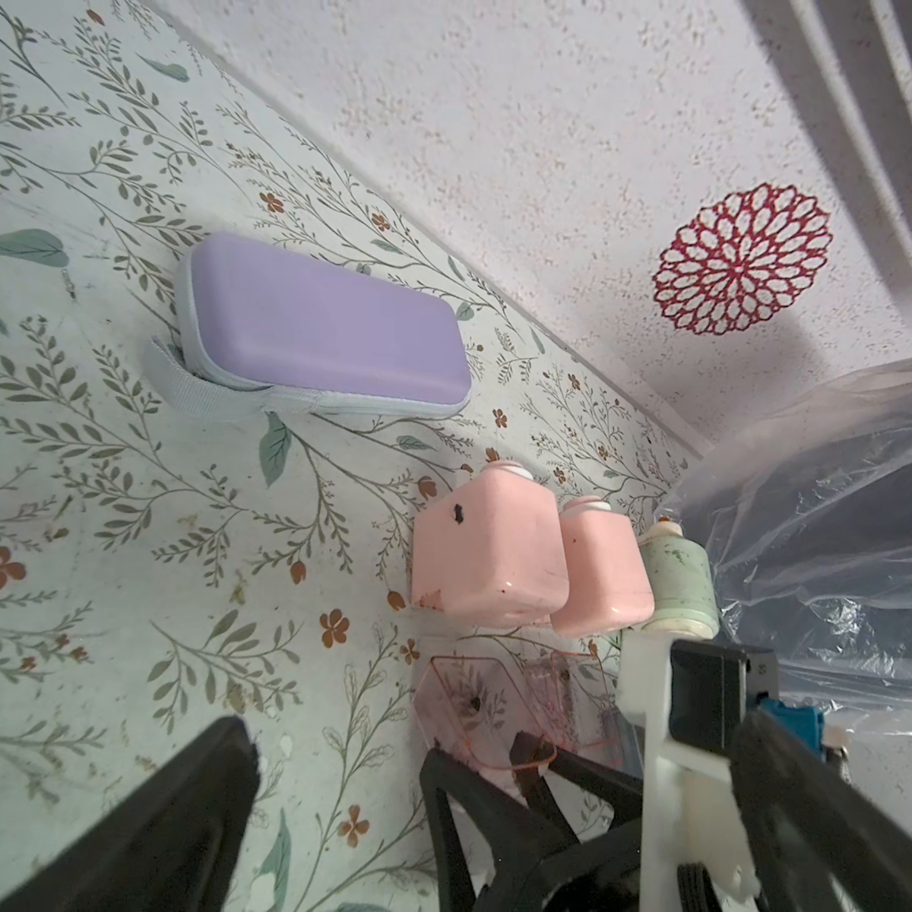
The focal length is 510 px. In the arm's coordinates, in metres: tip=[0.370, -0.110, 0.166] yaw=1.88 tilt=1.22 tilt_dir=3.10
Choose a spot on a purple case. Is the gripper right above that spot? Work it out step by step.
Purple case: at (286, 321)
Spot straight below the gripper: (219, 787)
Offset right in the image: about -0.037 m (measured in the arm's xy plane; from this camera angle, the point appears right of the landing spot)
Offset up in the image: about 0.173 m
Image right, in the arm's axes = (cos(yaw), sin(yaw)) = (cos(1.88), sin(1.88)) = (-0.304, 0.953)
Image up, in the arm's axes = (-sin(yaw), cos(yaw)) = (-0.953, -0.304)
Move = offset right * image right + offset up * image up = -0.037 * (-0.304, 0.953) + 0.173 * (-0.953, -0.304) = (-0.154, -0.088) m
New position = tip + move = (0.370, -0.110) + (-0.154, -0.088) = (0.216, -0.198) m
Length of the move = sqrt((-0.154)^2 + (-0.088)^2) = 0.177 m
Lined up (within 0.02 m)? 0.177 >= 0.02, so no
